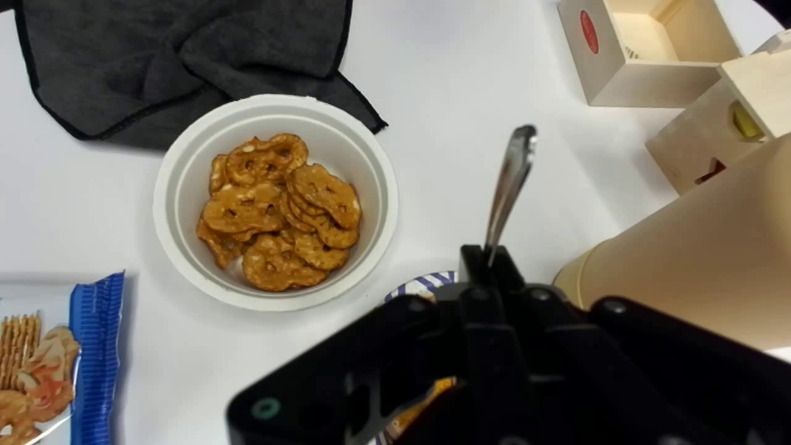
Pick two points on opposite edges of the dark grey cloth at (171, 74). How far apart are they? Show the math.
True span ≈ 24.7 cm
Opposite edges: (28, 74), (340, 74)
Apparent span = 340 − 28 = 312 px
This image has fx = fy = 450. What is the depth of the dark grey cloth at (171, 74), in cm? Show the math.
Depth = focal length × true span / apparent span = 450 × 24.7 / 312 = 35.6 cm
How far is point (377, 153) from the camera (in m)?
0.320
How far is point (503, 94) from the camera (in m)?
0.437
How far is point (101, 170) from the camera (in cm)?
34.4
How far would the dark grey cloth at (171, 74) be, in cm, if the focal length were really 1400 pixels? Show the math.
Depth = focal length × true span / apparent span = 1400 × 24.7 / 312 = 110.8 cm
